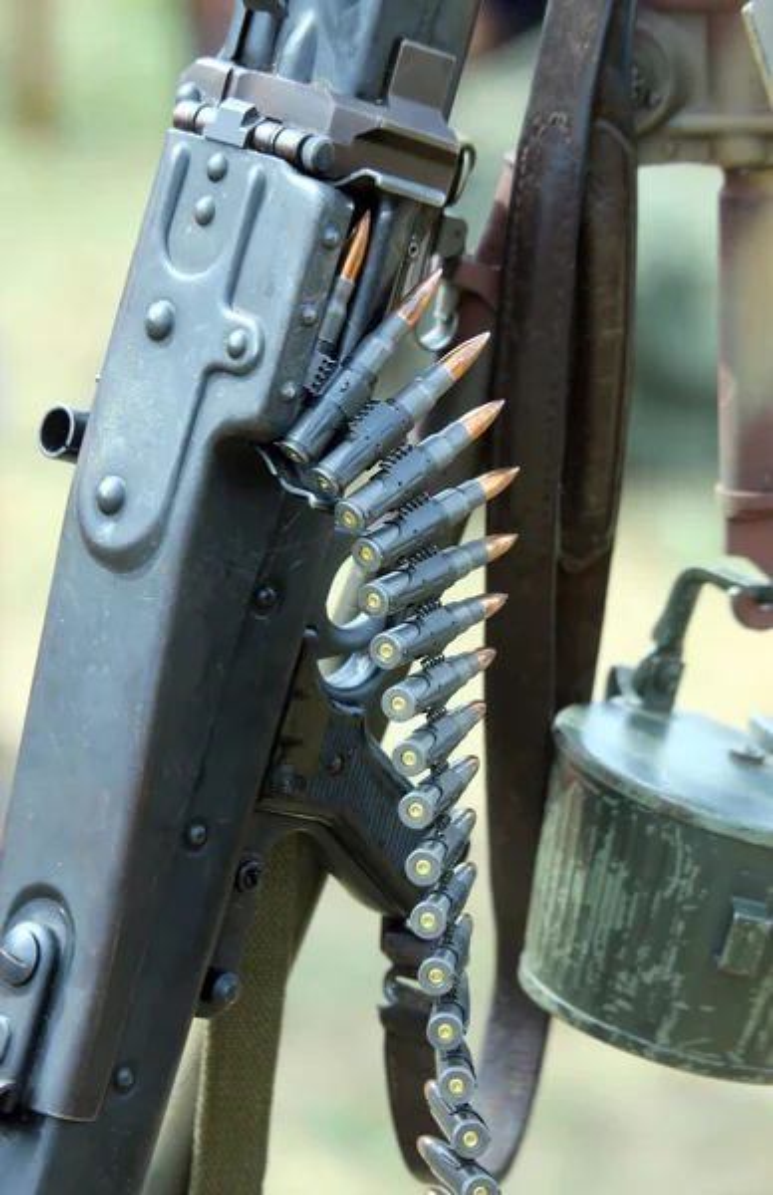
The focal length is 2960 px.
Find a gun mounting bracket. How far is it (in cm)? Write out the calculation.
Pixel: (339, 124)
Opposite edges: (178, 96), (463, 146)
Size in pixels = √((463 − 178)² + (146 − 96)²) = 289 px
Real size ≈ 9.5 cm
Distance from the camera = focal length × real size ÷ size in pixels = 2960 × 9.5 ÷ 289 = 97.3 cm
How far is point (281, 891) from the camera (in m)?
1.11
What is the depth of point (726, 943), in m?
1.13
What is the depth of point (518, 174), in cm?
114.3
